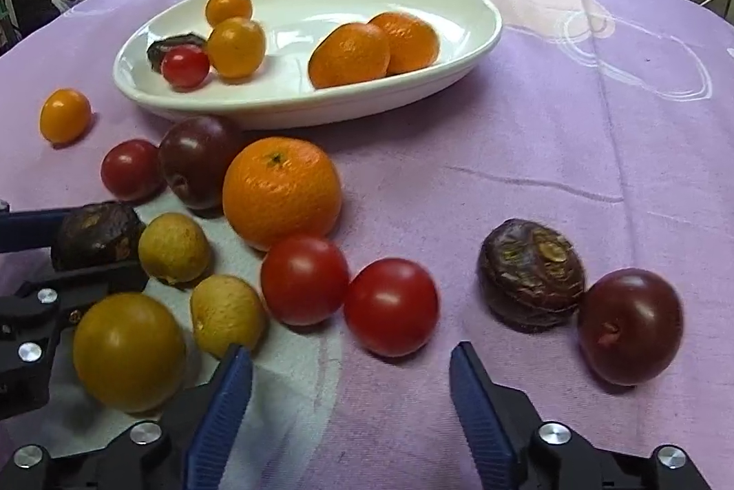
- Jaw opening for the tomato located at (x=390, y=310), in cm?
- My estimate is 2.9 cm.
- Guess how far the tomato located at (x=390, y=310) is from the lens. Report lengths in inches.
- It's roughly 4.8 in from the lens.
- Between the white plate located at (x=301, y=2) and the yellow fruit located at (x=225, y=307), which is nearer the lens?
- That's the yellow fruit.
